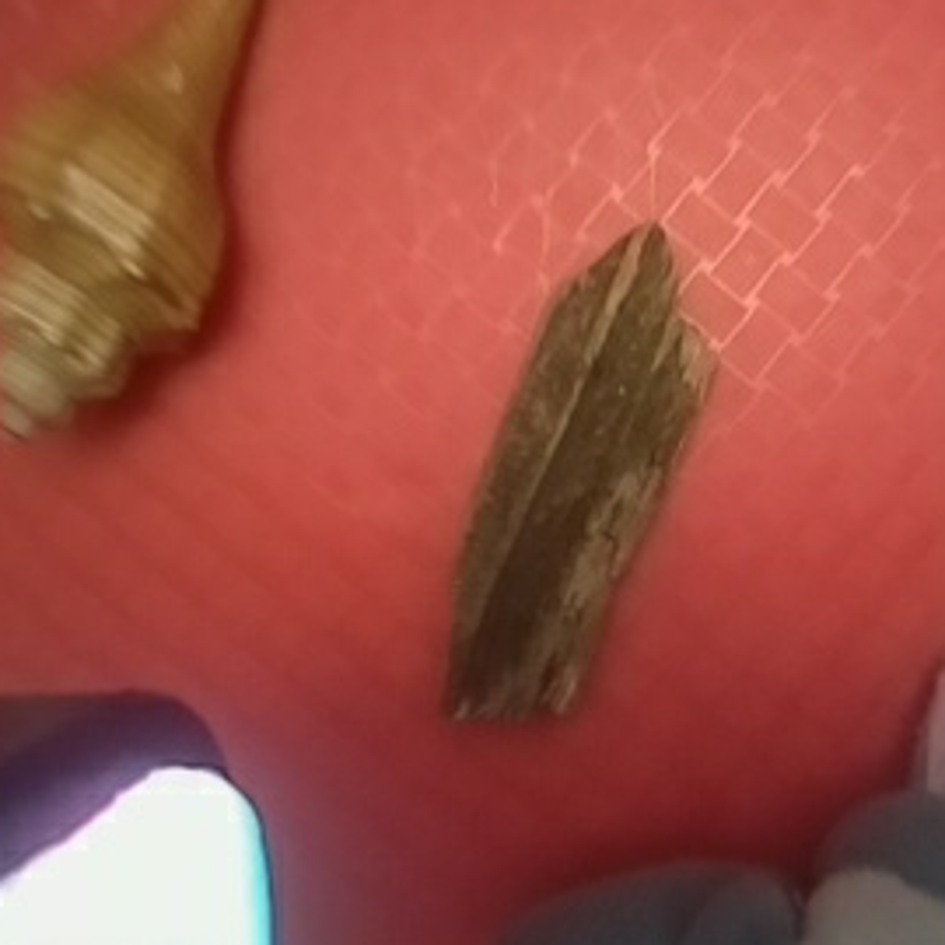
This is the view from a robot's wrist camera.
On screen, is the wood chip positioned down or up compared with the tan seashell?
down
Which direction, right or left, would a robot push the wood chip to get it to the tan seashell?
left
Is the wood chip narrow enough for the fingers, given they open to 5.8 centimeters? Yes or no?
yes
